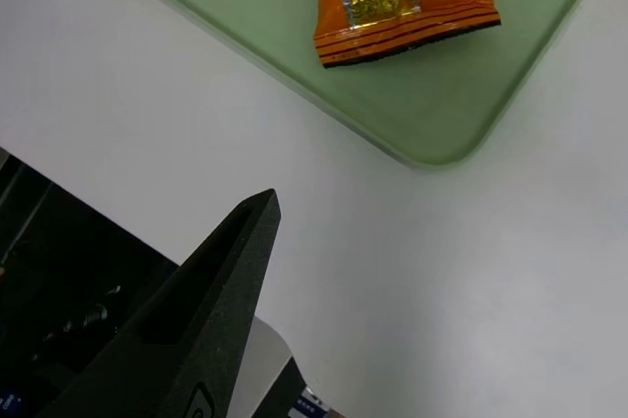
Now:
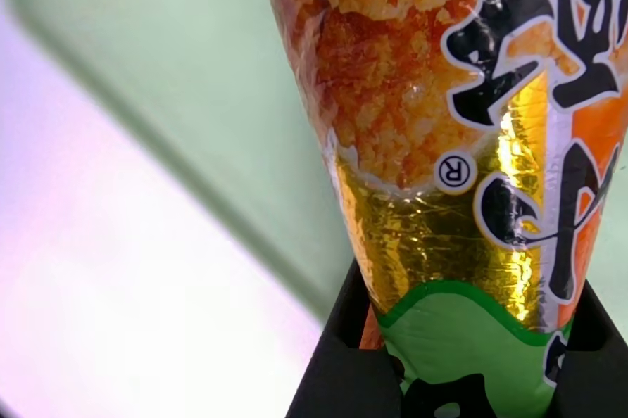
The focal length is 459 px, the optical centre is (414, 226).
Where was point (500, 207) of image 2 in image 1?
moved
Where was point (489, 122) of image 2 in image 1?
out of view
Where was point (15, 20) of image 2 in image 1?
out of view
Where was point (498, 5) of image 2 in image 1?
out of view
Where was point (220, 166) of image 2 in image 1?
out of view
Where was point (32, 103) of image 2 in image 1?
out of view
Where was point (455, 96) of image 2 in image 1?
out of view
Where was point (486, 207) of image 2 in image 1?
moved
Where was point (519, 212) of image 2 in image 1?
moved
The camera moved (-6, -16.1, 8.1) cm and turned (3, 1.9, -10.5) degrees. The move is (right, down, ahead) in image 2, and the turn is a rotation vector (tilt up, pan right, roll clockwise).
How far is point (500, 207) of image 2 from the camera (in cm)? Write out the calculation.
In image 1: it moved, so can't triangulate
Estimated depth ~ 6.5 cm
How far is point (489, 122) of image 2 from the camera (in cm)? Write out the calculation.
In image 1: out of view, so can't triangulate
Estimated depth ~ 6.1 cm
